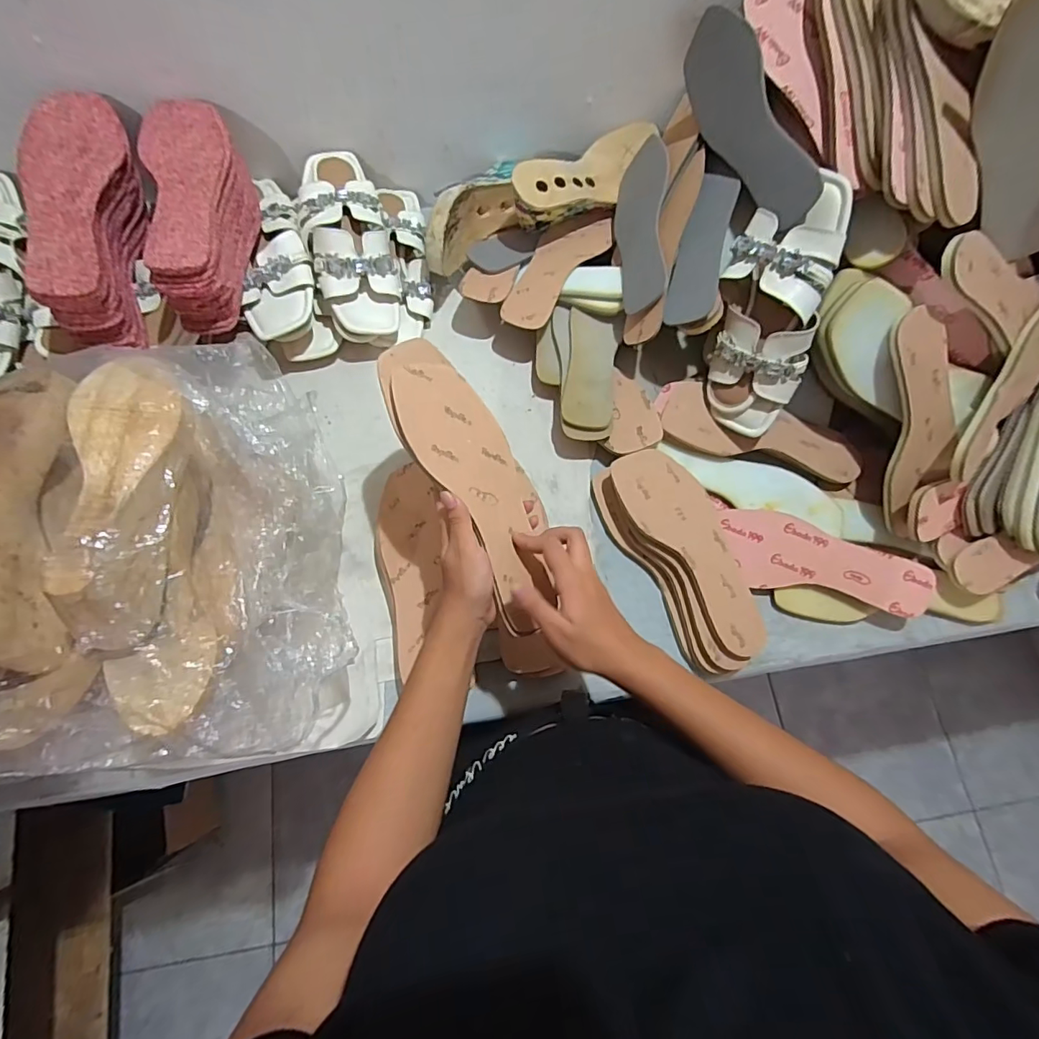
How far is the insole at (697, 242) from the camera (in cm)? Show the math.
Edge pixels: (718, 174), (685, 327)
Physical size ~ 16.7 cm
Size in the image = sqrt((718 - 685)**2 + (327 - 174)**2) = 157 px
Focal length ~ 510 px
Distance = focal length * physical size / size in the image = 510 * 16.7 / 157 = 54.2 cm
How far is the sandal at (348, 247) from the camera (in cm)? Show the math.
Edge pixels: (325, 152), (376, 345)
Physical size ~ 24.1 cm
Size in the image = sqrt((376 - 325)**2 + (345 - 152)**2) = 200 px
Distance = focal length * physical size / size in the image = 510 * 24.1 / 200 = 61.5 cm
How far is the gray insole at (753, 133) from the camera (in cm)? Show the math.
Edge pixels: (702, 16), (800, 223)
Physical size ~ 23.4 cm
Size in the image = sqrt((800 - 702)**2 + (223 - 16)**2) = 229 px
Distance = focal length * physical size / size in the image = 510 * 23.4 / 229 = 52.1 cm
